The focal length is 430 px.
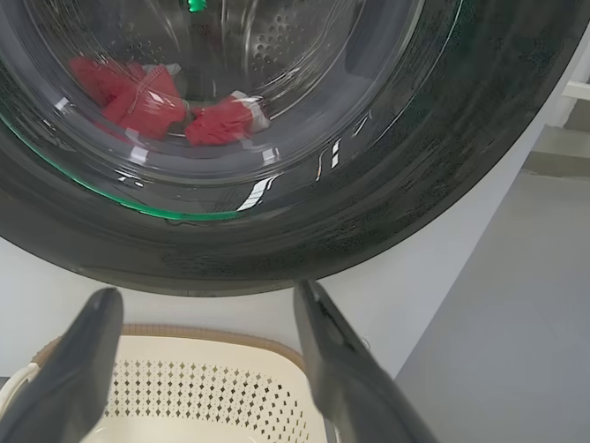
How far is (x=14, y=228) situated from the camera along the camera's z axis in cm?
29.2

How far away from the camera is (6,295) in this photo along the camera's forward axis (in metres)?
0.365

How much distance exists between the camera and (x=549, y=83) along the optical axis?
0.962ft

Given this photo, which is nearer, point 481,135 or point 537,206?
point 481,135

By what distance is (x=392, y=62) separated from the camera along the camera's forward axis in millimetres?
313

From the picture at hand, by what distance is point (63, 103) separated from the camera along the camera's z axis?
0.998 ft

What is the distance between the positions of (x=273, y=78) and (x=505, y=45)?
164mm

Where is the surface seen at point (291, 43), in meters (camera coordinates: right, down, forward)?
(-0.003, -0.139, 0.338)

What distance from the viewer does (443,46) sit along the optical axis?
11.09 inches

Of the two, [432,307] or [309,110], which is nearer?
[309,110]

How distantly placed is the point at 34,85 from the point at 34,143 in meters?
0.045

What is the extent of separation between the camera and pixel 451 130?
0.302 meters

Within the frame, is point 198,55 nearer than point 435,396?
Yes

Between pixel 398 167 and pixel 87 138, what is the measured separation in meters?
0.233

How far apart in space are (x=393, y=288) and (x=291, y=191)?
0.590 ft

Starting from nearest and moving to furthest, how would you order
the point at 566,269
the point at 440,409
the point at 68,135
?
1. the point at 68,135
2. the point at 440,409
3. the point at 566,269

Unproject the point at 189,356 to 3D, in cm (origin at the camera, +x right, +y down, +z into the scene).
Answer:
(-10.9, 14.0, 42.9)

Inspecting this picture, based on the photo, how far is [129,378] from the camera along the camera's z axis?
1.411 ft

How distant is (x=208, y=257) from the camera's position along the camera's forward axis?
33.2 centimetres

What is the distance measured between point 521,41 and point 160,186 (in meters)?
0.256

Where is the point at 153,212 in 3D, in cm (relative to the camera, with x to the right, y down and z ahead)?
(-10.7, -0.6, 31.2)

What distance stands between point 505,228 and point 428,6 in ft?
2.662

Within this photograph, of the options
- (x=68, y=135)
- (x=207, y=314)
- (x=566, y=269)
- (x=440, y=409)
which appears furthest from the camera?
(x=566, y=269)
